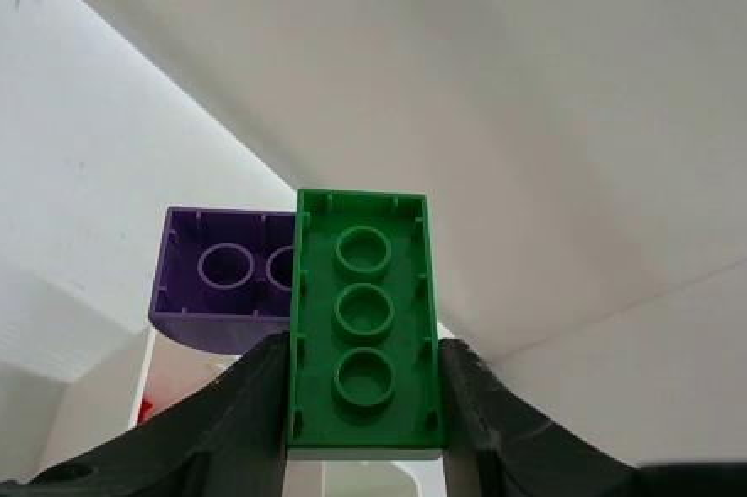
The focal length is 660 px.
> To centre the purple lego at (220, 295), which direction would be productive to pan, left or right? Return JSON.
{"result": "left"}
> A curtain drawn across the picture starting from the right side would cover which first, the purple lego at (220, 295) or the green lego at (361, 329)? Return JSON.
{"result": "the green lego"}
